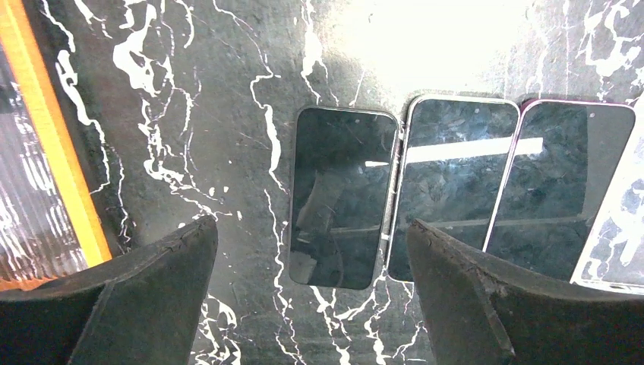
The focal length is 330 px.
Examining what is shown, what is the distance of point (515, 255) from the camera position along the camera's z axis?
251mm

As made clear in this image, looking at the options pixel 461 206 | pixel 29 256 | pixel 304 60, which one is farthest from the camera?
pixel 29 256

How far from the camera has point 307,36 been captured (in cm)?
21.4

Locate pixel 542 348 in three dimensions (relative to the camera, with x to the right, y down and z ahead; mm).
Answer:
(43, 31, 61)

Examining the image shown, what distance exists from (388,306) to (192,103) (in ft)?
0.74

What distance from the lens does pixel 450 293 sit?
0.333 ft

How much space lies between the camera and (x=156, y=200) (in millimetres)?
264

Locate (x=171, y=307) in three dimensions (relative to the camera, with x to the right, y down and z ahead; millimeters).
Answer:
(-46, 38, 103)

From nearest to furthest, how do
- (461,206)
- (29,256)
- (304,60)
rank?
(304,60) → (461,206) → (29,256)

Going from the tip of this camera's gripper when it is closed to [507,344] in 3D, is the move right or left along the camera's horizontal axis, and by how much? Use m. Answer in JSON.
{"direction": "right", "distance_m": 0.045}

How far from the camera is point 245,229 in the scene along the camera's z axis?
266 mm

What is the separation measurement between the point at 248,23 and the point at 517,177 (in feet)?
0.70

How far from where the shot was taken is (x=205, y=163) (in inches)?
9.82

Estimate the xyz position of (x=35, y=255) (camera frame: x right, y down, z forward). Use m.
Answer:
(-0.241, 0.060, 0.278)

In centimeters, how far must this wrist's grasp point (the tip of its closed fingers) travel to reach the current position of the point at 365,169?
10.4

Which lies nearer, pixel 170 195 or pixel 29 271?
pixel 170 195

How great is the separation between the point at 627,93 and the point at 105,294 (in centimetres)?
29.8

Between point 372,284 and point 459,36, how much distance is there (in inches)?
7.65

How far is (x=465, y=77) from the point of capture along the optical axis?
216 mm

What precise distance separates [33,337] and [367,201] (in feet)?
0.70

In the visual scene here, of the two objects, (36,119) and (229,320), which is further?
(229,320)

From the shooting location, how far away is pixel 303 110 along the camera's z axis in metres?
0.23

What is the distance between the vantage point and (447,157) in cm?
23.3

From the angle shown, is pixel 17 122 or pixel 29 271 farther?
pixel 29 271

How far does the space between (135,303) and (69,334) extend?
2.2 centimetres

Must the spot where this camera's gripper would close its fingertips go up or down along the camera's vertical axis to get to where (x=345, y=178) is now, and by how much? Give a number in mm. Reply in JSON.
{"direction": "up", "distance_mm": 23}

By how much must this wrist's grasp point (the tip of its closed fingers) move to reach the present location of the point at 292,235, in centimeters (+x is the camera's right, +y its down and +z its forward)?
(-1.7, 2.2, 11.3)
